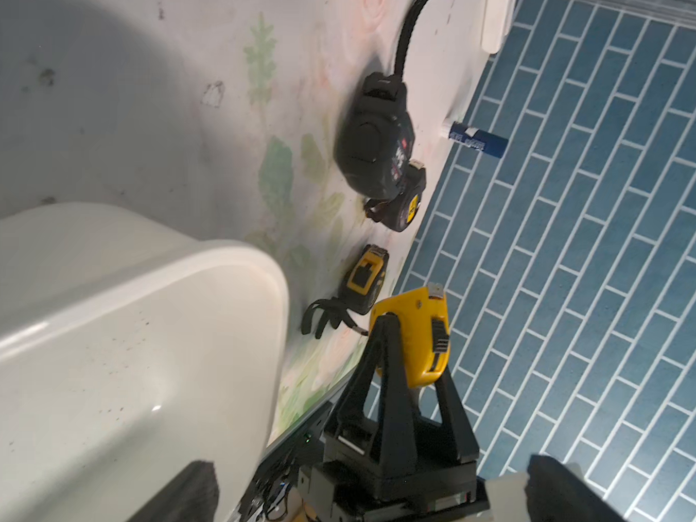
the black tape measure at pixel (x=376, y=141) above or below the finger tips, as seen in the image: above
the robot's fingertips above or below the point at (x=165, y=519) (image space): above
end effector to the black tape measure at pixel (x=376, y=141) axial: 19 cm
